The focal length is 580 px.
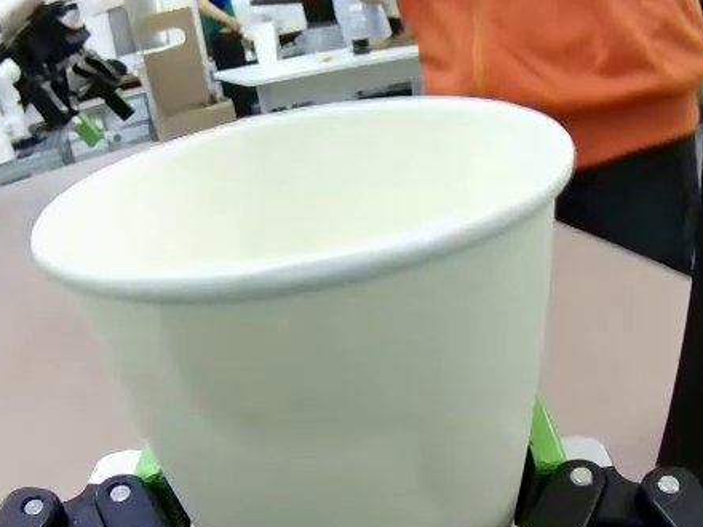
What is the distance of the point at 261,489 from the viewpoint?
0.264 ft

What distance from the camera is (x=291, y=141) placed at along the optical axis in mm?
137

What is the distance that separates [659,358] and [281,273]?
0.278 meters

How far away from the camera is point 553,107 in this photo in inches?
19.50

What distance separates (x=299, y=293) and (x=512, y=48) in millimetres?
514

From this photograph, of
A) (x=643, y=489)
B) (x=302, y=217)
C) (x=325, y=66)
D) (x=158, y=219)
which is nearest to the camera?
(x=643, y=489)

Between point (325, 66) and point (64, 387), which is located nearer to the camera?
point (64, 387)

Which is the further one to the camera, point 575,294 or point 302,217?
point 575,294

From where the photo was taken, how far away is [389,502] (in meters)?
0.082

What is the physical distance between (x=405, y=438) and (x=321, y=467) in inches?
0.47

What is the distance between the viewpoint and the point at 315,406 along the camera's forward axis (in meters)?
0.070

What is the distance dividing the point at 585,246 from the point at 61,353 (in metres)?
0.382

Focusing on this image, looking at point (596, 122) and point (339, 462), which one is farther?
point (596, 122)

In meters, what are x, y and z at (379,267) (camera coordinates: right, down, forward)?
(0.003, 0.000, 0.061)

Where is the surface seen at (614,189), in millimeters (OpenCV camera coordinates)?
(257, -70, 526)

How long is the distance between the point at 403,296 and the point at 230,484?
0.137 ft

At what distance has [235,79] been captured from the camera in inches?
73.55

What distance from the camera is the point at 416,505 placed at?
84 mm

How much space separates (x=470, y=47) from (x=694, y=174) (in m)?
0.265

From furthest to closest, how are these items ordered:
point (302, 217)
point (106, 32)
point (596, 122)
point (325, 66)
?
point (106, 32) → point (325, 66) → point (596, 122) → point (302, 217)

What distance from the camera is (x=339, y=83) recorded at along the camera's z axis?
1.847 metres

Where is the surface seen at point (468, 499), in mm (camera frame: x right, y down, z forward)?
(20, 39, 90)

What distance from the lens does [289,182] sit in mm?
140
